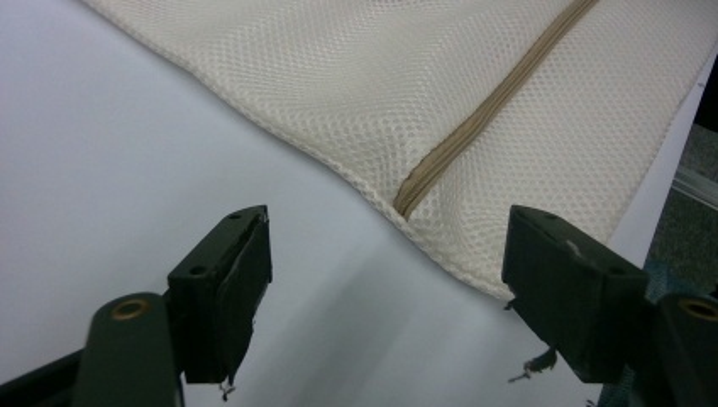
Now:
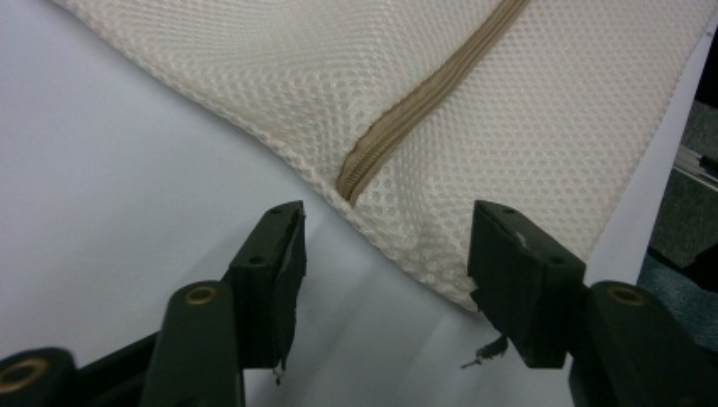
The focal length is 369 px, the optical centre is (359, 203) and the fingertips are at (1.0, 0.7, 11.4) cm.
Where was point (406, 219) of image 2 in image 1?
[448, 230]
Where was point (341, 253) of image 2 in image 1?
[394, 256]
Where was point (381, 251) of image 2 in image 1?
[428, 255]
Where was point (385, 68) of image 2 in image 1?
[431, 116]
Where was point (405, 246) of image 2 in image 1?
[447, 251]
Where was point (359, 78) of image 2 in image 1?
[412, 123]
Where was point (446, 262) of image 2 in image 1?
[479, 263]
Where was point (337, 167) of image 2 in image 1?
[395, 190]
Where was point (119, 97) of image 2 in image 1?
[221, 131]
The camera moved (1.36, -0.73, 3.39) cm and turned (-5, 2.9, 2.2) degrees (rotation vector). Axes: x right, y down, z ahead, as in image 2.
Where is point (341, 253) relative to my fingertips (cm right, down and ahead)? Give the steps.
Match in image 1: (394, 256)
Lens distortion: small
Corrected for the turn = (394, 256) rotated by (5, -2.9, -2.2) degrees = (376, 222)
Shift in x = 376 - 341 = 35 px
Pixels from centre = 376 - 359 = 17 px
Depth = (focal length × move right - pixels from centre × move ahead) / shift = (369 × 1.36 - 17 × 3.39) / 35 = (501.84 - 57.63) / 35 = 444.21 / 35 = 12.7 cm
Right of the camera = (x - centre x) × depth / focal length = (341 - 359) × 12.7 / 369 = -0.6 cm
Down from the camera = (y - centre y) × depth / focal length = (253 - 203) × 12.7 / 369 = 1.7 cm
Offset = (right, down, depth) - fingertips = (-0.6, 1.7, 12.7) - (1.0, 0.7, 11.4) = (-1.6, 1.0, 1.3) cm
Is that point where the fingertips would close? maybe
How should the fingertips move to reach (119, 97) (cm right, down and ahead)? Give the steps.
Match in image 1: (221, 131)
Lens distortion: small
Corrected for the turn = (221, 131) rotated by (5, -2.9, -2.2) degrees = (193, 101)
Shift in x = 193 - 119 = 74 px
Pixels from centre = 193 - 359 = -166 px
Depth = (focal length × move right - pixels from centre × move ahead) / shift = (369 × 1.36 - (-166) × 3.39) / 74 = (501.84 - (-562.74)) / 74 = 1064.58 / 74 = 14.4 cm
Right of the camera = (x - centre x) × depth / focal length = (119 - 359) × 14.4 / 369 = -9.4 cm
Down from the camera = (y - centre y) × depth / focal length = (97 - 203) × 14.4 / 369 = -4.1 cm
Offset = (right, down, depth) - fingertips = (-9.4, -4.1, 14.4) - (1.0, 0.7, 11.4) = (-10.4, -4.8, 3.0) cm
Is that point where the fingertips would close? no
